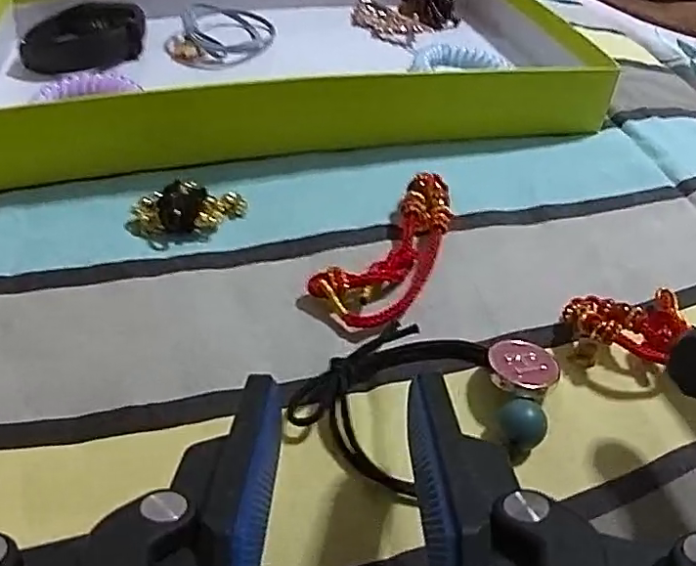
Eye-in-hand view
Looking at this photo, what's the depth of the surface at (195,371)?
Options: 348 mm | 152 mm | 101 mm | 230 mm
-> 152 mm
If I drew a straight line from the surface at (195,371) to the surface at (557,231), how long would it be?
Options: 209 mm | 132 mm
-> 132 mm
Is the surface at (5,223) nearer to the point the photo was taken from than the surface at (683,185)?
Options: No | Yes
-> Yes
How far apart, point to point, are the surface at (5,223) and the surface at (111,152)?
Options: 74 mm | 17 mm | 45 mm | 27 mm
-> 45 mm
Quick one: depth of the surface at (111,152)?
Options: 377 mm | 193 mm | 736 mm
-> 193 mm
How much distance separates the camera from the surface at (453,166)?
Options: 224 mm | 385 mm
-> 224 mm
Camera distance of the surface at (94,110)?
Options: 109 mm | 179 mm | 481 mm | 294 mm
-> 179 mm
In this picture, how far from the camera is the surface at (557,231)?
Options: 205 mm | 104 mm
-> 205 mm
